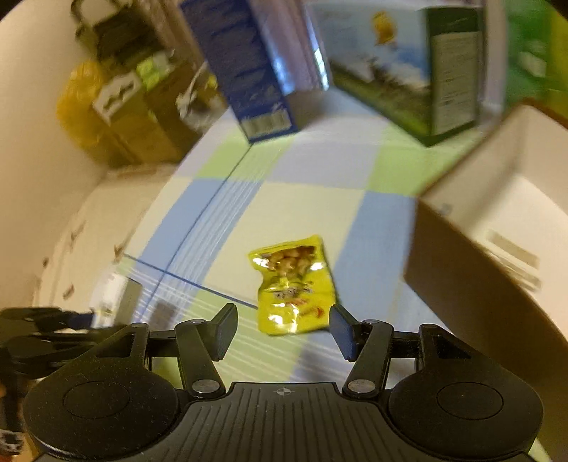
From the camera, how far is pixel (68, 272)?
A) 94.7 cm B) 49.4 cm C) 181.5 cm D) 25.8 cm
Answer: A)
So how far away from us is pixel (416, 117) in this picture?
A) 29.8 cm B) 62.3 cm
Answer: A)
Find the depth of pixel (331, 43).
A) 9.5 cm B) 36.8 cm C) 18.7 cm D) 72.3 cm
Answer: B)
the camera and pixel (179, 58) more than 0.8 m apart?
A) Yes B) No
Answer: A)
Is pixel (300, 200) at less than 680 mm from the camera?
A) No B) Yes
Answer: B)
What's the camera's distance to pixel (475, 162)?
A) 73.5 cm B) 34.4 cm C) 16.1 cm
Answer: C)
